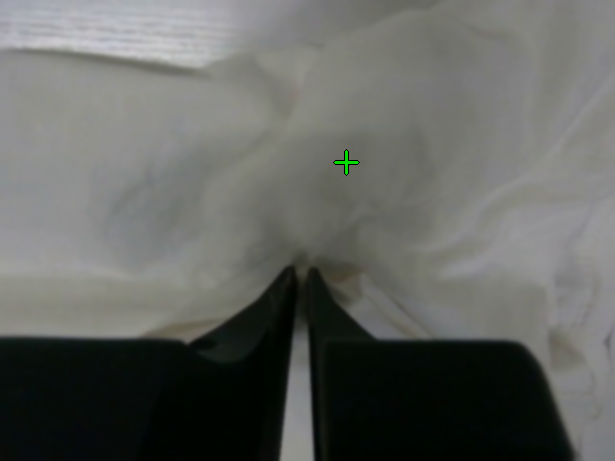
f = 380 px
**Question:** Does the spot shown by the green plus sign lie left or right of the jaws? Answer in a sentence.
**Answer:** It's right for the spot shown by the green plus sign.

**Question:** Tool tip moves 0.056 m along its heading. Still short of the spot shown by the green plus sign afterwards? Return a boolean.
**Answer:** False

